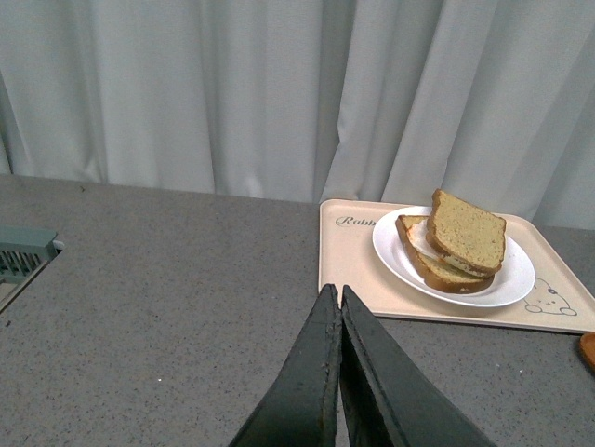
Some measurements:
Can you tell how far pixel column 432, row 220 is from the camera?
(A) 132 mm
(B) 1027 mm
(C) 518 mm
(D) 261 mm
(C)
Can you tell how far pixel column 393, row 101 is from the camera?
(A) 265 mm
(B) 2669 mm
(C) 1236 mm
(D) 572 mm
(D)
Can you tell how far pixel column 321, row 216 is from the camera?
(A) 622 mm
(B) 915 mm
(A)
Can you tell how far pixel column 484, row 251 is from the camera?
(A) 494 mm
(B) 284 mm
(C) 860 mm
(A)
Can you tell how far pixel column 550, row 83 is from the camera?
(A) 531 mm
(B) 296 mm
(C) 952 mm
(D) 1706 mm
(A)
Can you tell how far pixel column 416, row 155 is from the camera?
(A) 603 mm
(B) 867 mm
(A)
